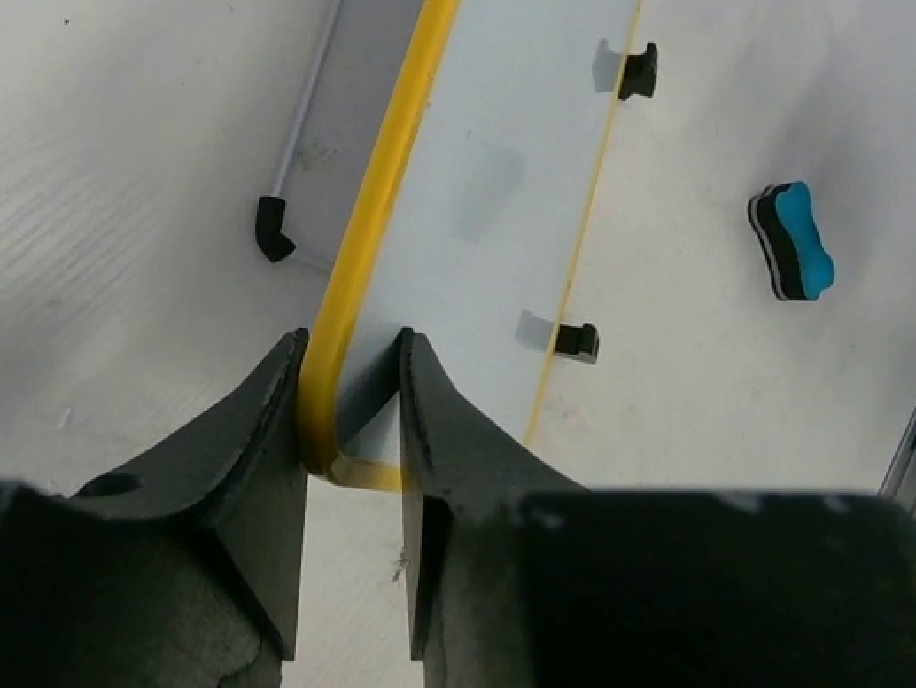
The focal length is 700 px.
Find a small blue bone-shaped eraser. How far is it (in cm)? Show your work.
Location: (780, 213)
Endpoints: (773, 187), (810, 300)
Size in the image = √((810 − 773)² + (300 − 187)²) = 119 px
True size ≈ 7.3 cm
Distance from the camera = focal length × true size / size in the image = 700 × 7.3 / 119 = 42.9 cm
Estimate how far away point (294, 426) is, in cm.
11.6
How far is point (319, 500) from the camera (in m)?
0.284
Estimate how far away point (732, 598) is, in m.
0.032
